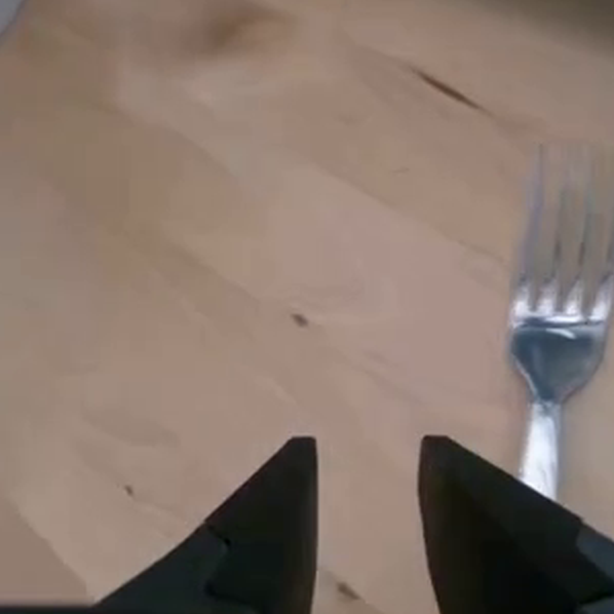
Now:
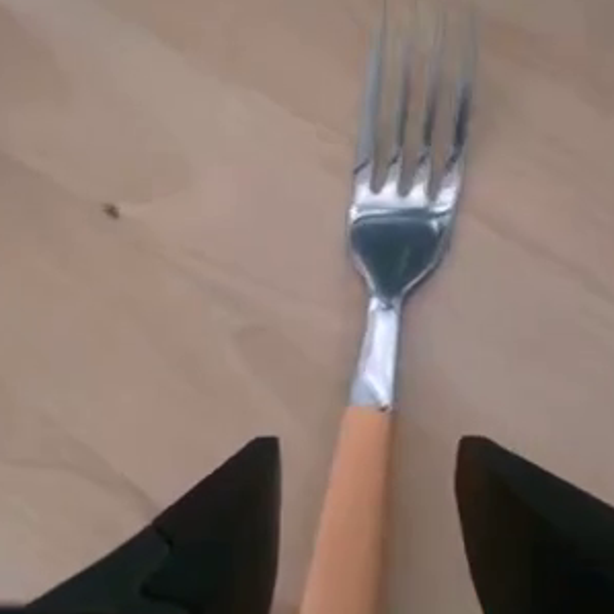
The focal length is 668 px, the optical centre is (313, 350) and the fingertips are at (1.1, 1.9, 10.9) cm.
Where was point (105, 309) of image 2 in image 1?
[292, 402]
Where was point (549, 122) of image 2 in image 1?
out of view
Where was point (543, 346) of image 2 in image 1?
out of view
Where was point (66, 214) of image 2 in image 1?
[258, 321]
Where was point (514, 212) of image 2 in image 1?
out of view
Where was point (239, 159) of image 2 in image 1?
[411, 278]
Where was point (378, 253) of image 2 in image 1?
[537, 360]
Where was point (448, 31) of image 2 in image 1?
[598, 174]
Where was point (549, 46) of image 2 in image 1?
out of view
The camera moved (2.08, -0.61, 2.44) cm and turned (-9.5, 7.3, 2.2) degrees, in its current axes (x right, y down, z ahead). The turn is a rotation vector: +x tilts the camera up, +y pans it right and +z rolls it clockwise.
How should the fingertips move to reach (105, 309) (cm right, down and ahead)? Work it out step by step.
In image 1: (292, 402)
Lens distortion: small
With the camera's turn undone = (292, 402) rotated by (9.5, -7.3, -2.2) degrees = (206, 293)
Disparity in x = 206 − 105 = 101 px
Pixels from centre = 206 − 313 = -107 px
Depth = (focal length × move right − pixels from centre × move ahead) / disparity = (668 × 2.08 − (-107) × 2.44) / 101 = (1389.44 − (-261.08)) / 101 = 1650.52 / 101 = 16.3 cm
Right of the camera = (x − centre x) × depth / focal length = (105 − 313) × 16.3 / 668 = -5.1 cm
Down from the camera = (y − centre y) × depth / focal length = (309 − 350) × 16.3 / 668 = -1.0 cm
From the fingertips = (right, down, depth) − fingertips = (-5.1, -1.0, 16.3) − (1.1, 1.9, 10.9) = (-6.2, -2.9, 5.4) cm
Would the fingertips close on that exact spot? no
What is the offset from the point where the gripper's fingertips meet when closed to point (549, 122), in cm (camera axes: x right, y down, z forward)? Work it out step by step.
In image 1: out of view, so can't triangulate
Depth ≈ 15.4 cm
Right of the camera = (x − centre x) × depth / focal length = (549 − 313) × 15.4 / 668 = 5.4 cm
Down from the camera = (y − centre y) × depth / focal length = (122 − 350) × 15.4 / 668 = -5.3 cm
From the fingertips = (right, down, depth) − fingertips = (5.4, -5.3, 15.4) − (1.1, 1.9, 10.9) = (4.3, -7.2, 4.5) cm
Would the fingertips close on that exact spot? no
